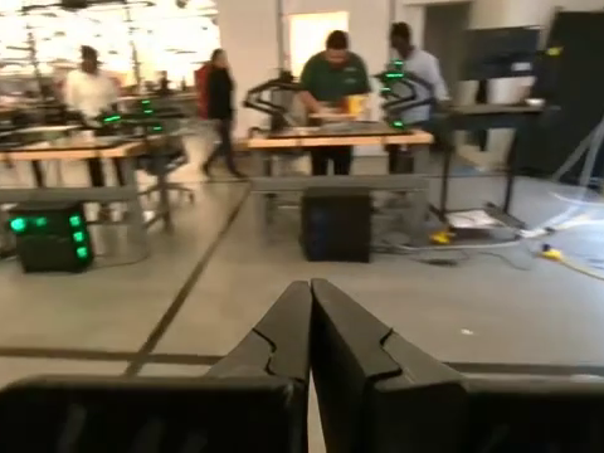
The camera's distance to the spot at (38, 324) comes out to 2.2 metres.
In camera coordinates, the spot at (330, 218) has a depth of 2.7 metres.
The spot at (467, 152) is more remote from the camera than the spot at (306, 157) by 1.1 metres.
